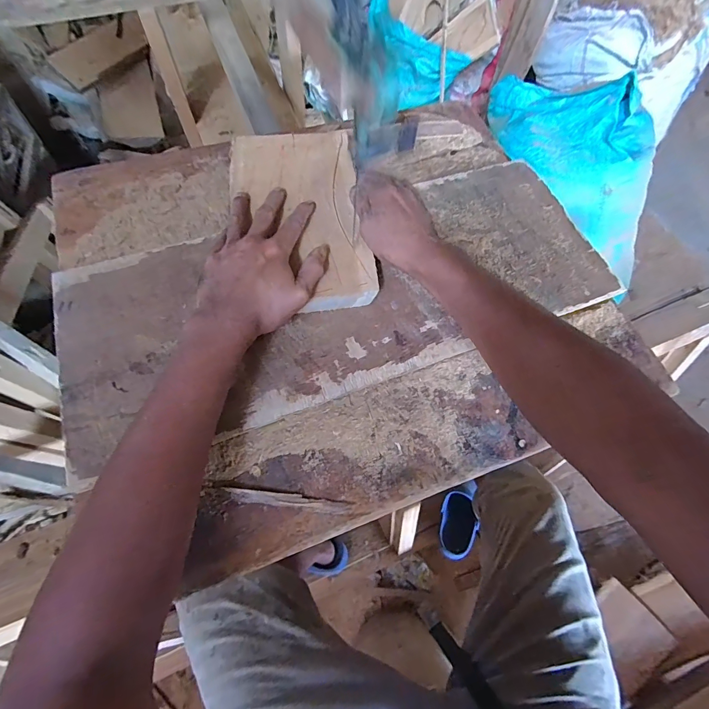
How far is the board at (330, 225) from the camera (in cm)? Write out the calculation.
Edges: (283, 133), (321, 311)
Physical span ~ 21.5 cm
Span in the image = sqrt((321 - 283)**2 + (311 - 133)**2) = 182 px
Focal length ~ 370 px
Distance from the camera = focal length * physical span / span in the image = 370 * 21.5 / 182 = 43.7 cm
